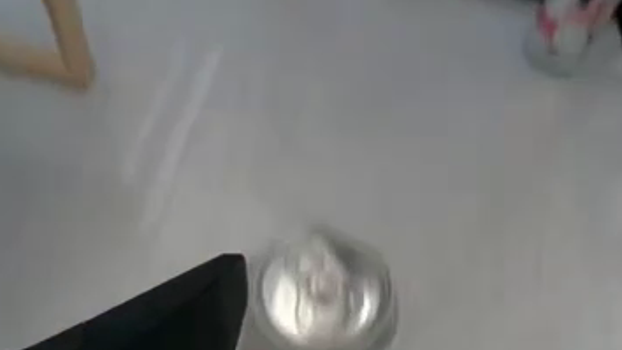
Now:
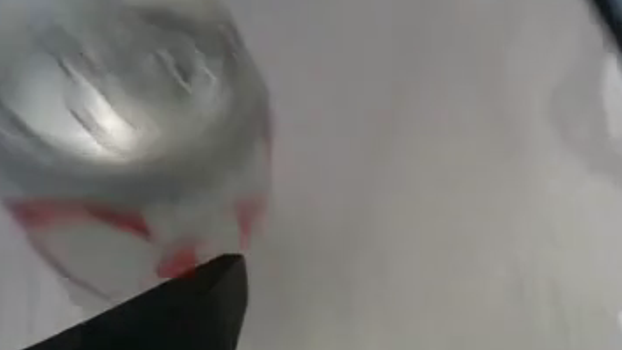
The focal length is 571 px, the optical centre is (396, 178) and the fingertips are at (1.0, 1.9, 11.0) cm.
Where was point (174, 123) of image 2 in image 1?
[339, 332]
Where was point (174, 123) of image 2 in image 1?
[339, 332]
